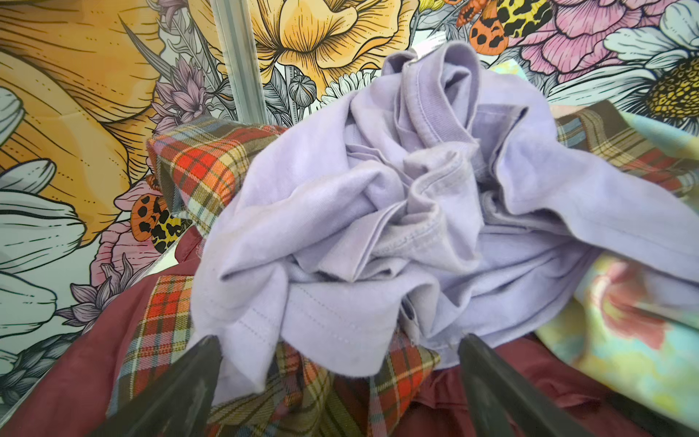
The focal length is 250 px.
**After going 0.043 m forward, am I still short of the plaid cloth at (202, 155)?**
yes

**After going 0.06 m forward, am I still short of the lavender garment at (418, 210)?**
no

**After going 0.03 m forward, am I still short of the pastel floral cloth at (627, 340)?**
no

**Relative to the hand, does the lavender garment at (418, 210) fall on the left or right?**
Pretty sure it's right.

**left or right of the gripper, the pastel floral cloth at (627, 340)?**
Looks like right.

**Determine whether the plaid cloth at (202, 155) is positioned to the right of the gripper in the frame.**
no

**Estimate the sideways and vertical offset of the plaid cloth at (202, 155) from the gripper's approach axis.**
Move 0.085 m to the left and 0.047 m up.

